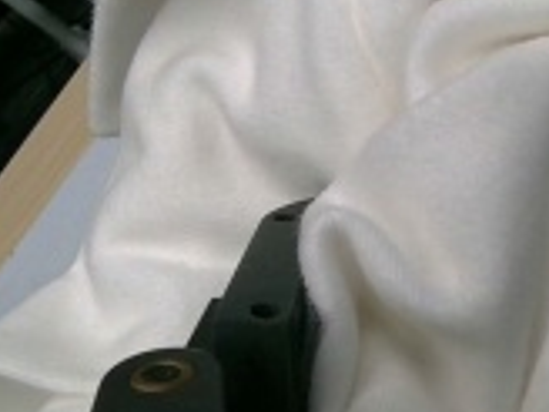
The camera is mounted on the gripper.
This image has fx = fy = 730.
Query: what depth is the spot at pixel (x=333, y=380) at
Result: 7.7 cm
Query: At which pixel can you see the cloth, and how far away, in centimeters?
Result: (x=440, y=149), 7.8 cm
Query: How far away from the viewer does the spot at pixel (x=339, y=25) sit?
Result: 9.6 cm
